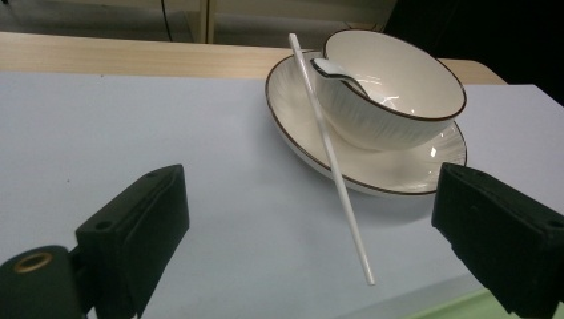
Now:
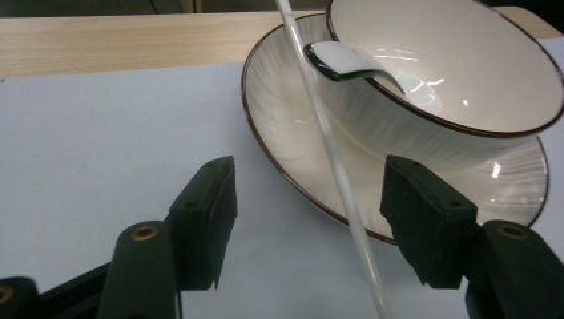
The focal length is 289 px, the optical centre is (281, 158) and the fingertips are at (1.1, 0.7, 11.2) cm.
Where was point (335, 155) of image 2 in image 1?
[324, 131]
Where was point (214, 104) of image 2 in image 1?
[242, 105]
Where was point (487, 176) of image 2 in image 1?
[428, 154]
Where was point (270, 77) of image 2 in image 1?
[283, 89]
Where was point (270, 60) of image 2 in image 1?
[283, 78]
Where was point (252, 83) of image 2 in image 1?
[271, 90]
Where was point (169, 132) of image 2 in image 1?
[211, 120]
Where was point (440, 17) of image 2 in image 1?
[395, 55]
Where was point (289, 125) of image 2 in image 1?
[295, 120]
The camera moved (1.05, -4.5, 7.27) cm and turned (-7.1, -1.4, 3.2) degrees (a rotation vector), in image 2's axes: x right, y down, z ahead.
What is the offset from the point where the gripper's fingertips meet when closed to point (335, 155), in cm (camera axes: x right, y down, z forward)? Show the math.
In image 1: (324, 131)
Lens distortion: small
Corrected for the turn = (324, 131) rotated by (7.1, 1.4, -3.2) degrees = (330, 91)
Parallax in y = 91 - 155 = -64 px
Pixels from centre = 91 - 158 = -67 px
Depth = (focal length × move down - pixels from centre × move ahead) / parallax = (289 × (-4.5) - (-67) × 7.27) / (-64) = (-1300.5 - (-487.09)) / (-64) = -813.41 / (-64) = 12.7 cm
Right of the camera = (x - centre x) × depth / focal length = (335 - 281) × 12.7 / 289 = 2.4 cm
Down from the camera = (y - centre y) × depth / focal length = (155 - 158) × 12.7 / 289 = -0.1 cm
Offset = (right, down, depth) - fingertips = (2.4, -0.1, 12.7) - (1.1, 0.7, 11.2) = (1.3, -0.8, 1.5) cm
Would closing now pinch that exact spot? no
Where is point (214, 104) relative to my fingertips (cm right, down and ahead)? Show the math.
In image 1: (242, 105)
Lens distortion: small
Corrected for the turn = (242, 105) rotated by (7.1, 1.4, -3.2) degrees = (244, 69)
Parallax in y = 69 - 104 = -35 px
Pixels from centre = 69 - 158 = -89 px
Depth = (focal length × move down - pixels from centre × move ahead) / parallax = (289 × (-4.5) - (-89) × 7.27) / (-35) = (-1300.5 - (-647.03)) / (-35) = -653.47 / (-35) = 18.7 cm
Right of the camera = (x - centre x) × depth / focal length = (214 - 281) × 18.7 / 289 = -4.3 cm
Down from the camera = (y - centre y) × depth / focal length = (104 - 158) × 18.7 / 289 = -3.5 cm
Offset = (right, down, depth) - fingertips = (-4.3, -3.5, 18.7) - (1.1, 0.7, 11.2) = (-5.4, -4.2, 7.5) cm
Would closing now pinch that exact spot? no
